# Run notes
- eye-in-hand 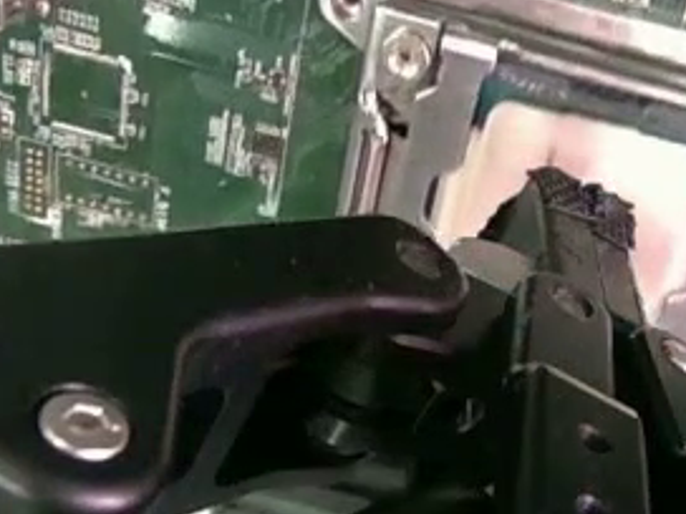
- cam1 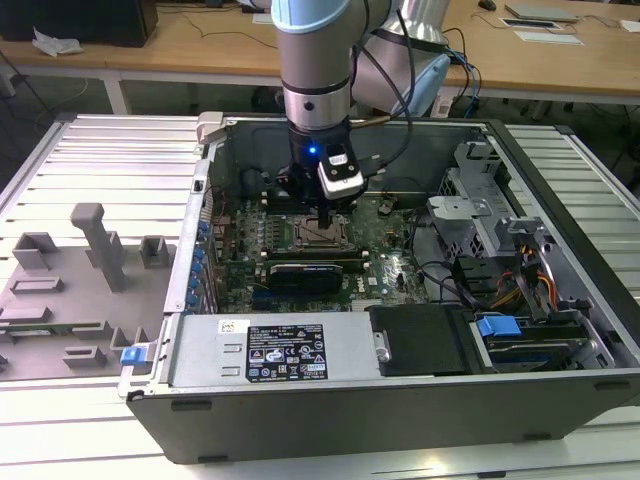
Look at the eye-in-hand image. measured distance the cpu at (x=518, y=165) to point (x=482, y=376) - 3 inches.
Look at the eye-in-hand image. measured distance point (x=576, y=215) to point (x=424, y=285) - 2 inches.
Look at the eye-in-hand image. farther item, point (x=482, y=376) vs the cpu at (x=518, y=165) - The cpu at (x=518, y=165).
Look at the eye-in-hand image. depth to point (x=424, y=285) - 4 inches.
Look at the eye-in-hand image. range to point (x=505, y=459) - 3 inches.
